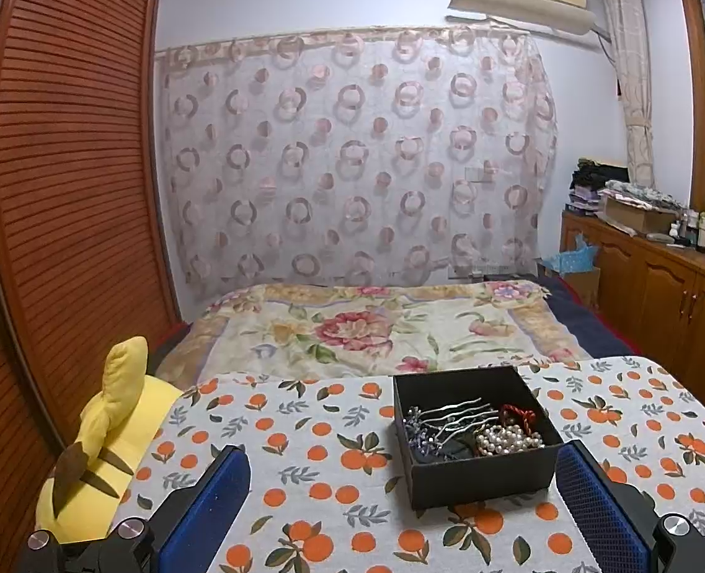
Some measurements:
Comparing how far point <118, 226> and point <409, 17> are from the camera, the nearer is point <118, 226>.
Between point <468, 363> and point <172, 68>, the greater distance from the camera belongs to point <172, 68>.
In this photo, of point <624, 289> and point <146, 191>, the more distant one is point <624, 289>.
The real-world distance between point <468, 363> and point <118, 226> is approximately 1.10 m.
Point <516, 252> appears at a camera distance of 2.20 m.
